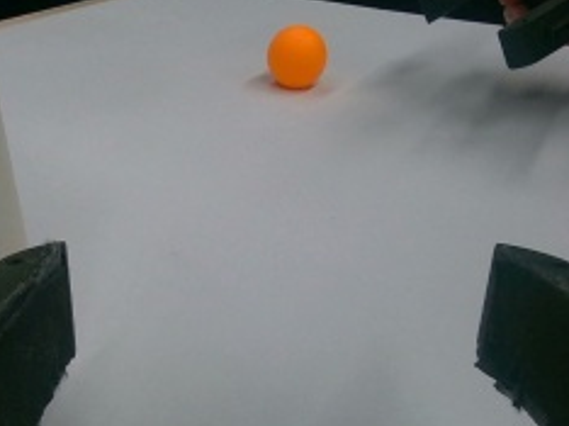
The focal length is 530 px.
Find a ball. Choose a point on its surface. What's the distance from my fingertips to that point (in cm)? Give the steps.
Where the fingertips would meet: pixel (276, 273), depth ≈ 11.4 cm
Ball: pixel (297, 57), depth ≈ 34.5 cm
Ahead = object depth - fingertip depth = 34.5 - 11.4 = 23.1 cm
Right of the fingertips ≈ 3.4 cm
Down from the fingertips ≈ -12.6 cm
Total distance = √(ahead² + right² + down²) = √(23.1² + 3.4² + (-12.6)²) = 26.5 cm
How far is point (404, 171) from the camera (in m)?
0.275
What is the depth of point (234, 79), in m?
0.376
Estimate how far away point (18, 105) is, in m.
0.332
